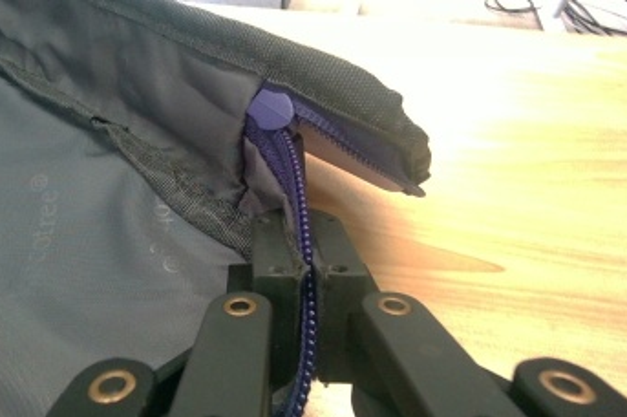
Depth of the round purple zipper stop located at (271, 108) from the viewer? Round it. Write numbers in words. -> Ten centimetres
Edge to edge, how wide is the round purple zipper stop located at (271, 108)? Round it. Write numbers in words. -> One centimetre
